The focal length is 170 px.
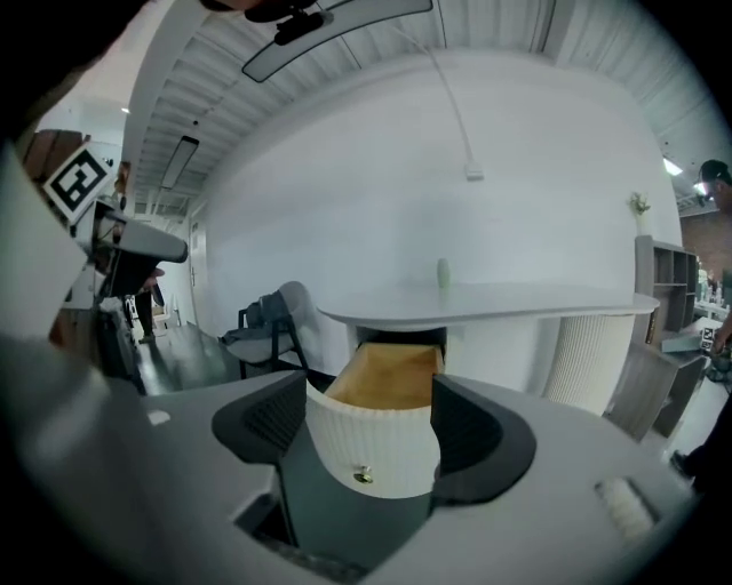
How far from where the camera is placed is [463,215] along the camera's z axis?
733 mm

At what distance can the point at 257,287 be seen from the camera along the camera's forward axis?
1.37 m

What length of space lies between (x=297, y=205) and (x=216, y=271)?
1.54 meters

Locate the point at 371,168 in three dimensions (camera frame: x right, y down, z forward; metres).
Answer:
(0.021, -0.694, 0.880)

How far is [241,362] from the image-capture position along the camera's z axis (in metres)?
0.98

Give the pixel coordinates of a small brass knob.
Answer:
(361,477)

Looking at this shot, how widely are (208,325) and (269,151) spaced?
2.51 meters

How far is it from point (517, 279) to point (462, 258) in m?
0.29

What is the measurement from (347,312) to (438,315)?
0.579 feet

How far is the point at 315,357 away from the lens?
1.19 metres

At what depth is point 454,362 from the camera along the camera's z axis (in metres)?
0.42

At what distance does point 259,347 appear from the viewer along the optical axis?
85.2cm

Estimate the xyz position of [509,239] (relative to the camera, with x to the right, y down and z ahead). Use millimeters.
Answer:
(669, -231, 660)

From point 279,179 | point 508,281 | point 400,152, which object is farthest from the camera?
point 279,179

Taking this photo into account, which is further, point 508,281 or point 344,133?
point 344,133

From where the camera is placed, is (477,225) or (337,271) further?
(337,271)

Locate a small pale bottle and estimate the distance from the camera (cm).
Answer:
(443, 271), 68.7 cm

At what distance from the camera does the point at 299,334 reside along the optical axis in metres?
1.22

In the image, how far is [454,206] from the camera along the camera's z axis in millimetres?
744
